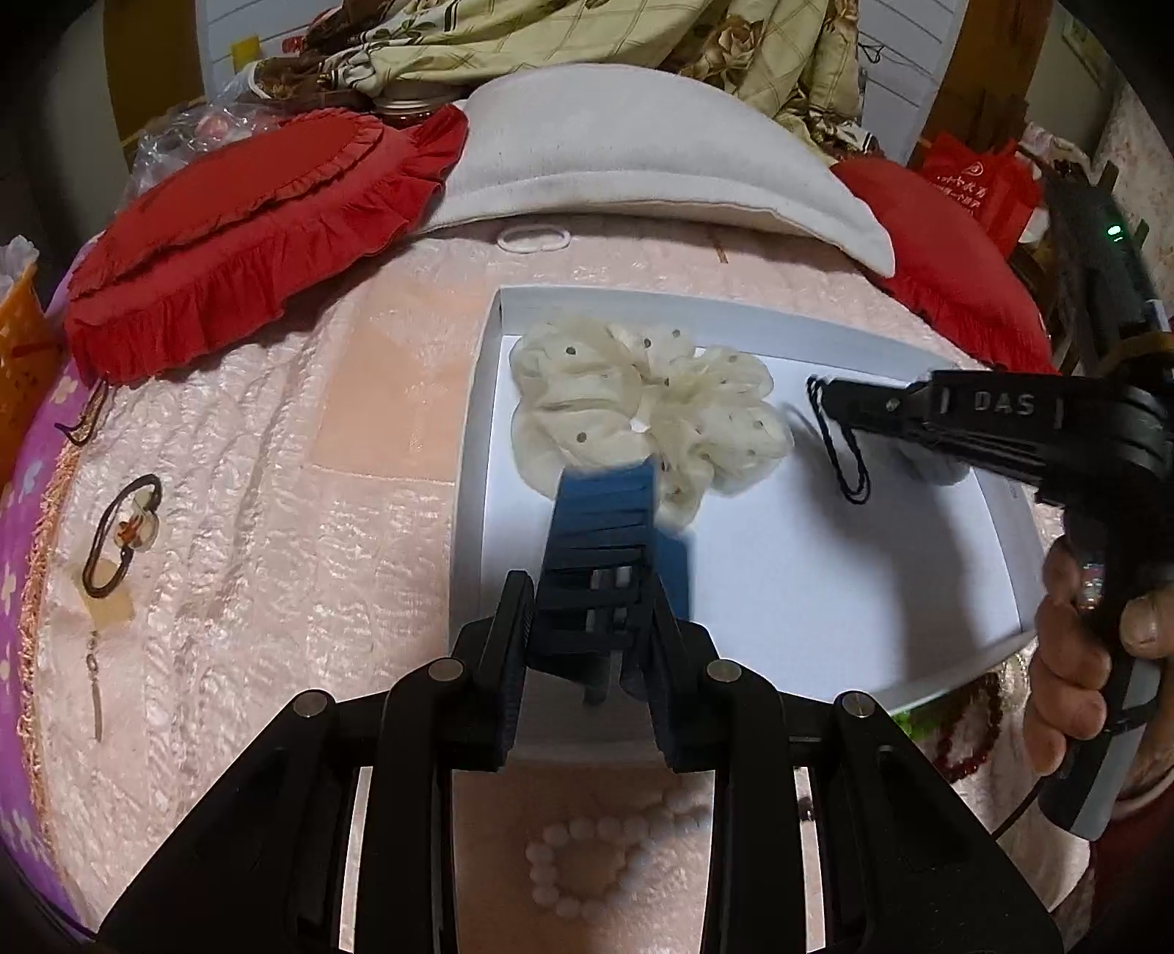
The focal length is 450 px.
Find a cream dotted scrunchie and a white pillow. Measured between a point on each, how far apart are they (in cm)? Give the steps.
Cream dotted scrunchie: at (639, 397), depth ~ 18.2 cm
White pillow: at (646, 162), depth ~ 25.8 cm
Gap across the image ~ 19.0 cm
Depth gap = 25.8 - 18.2 = 7.6 cm
Distance = sqrt(gap across the image**2 + depth gap**2) = sqrt(19.0**2 + 7.6**2) = 20.5 cm
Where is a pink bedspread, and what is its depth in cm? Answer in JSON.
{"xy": [294, 478], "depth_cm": 17.8}
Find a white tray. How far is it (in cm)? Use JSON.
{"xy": [470, 470], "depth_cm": 16.9}
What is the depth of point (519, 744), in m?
0.136
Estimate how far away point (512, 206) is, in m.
0.263
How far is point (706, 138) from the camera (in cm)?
25.6
